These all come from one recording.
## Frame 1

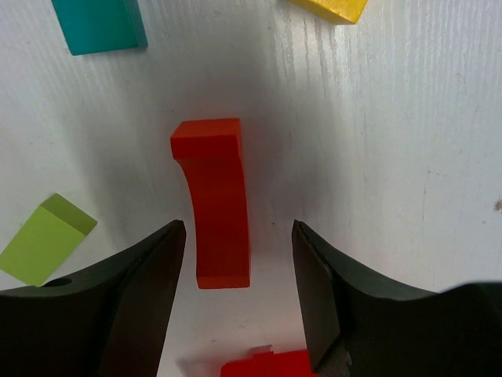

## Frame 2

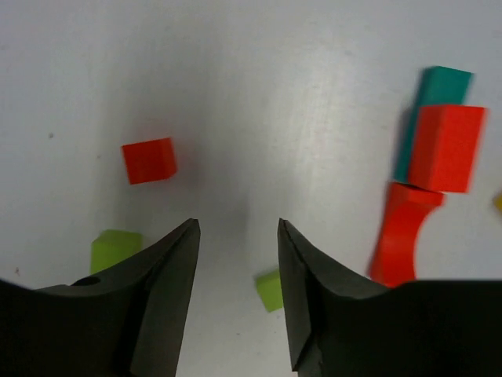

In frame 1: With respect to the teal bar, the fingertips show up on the right side of the frame.
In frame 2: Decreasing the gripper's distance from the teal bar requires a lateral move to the right.
